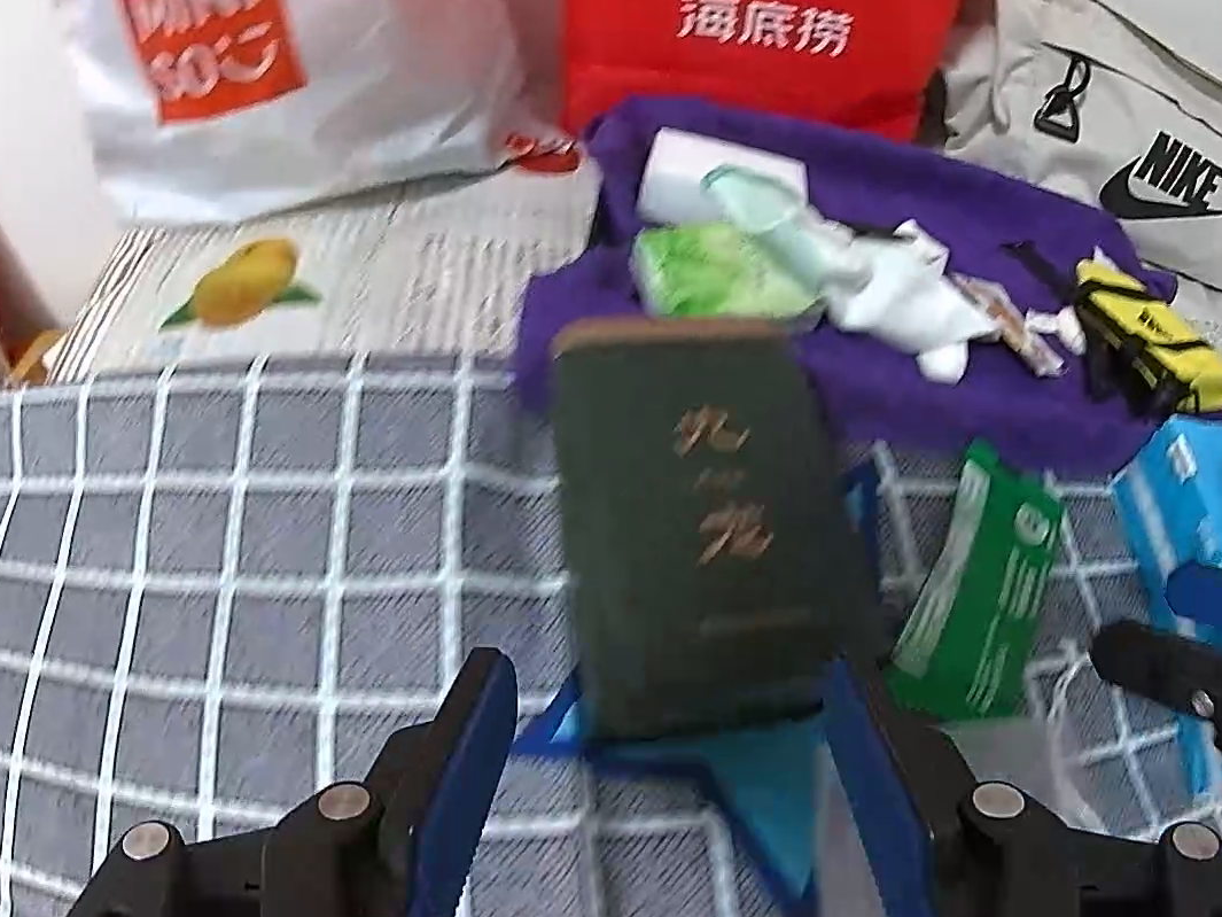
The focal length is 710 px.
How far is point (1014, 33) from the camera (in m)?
0.350
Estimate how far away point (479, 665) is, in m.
0.108
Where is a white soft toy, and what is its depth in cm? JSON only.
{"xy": [901, 292], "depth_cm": 28.4}
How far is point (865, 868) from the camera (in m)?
0.191
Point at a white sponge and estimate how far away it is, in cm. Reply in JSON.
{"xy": [683, 171], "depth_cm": 31.7}
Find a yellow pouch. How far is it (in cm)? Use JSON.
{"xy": [1153, 349], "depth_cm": 27.1}
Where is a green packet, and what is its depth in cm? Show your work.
Location: (694, 269)
Opposite edges: (635, 269), (781, 271)
Apparent size = √((781 - 635)² + (271 - 269)²) = 146 px
Actual size ≈ 6.1 cm
Depth = focal length × actual size / apparent size = 710 × 6.1 / 146 = 29.7 cm
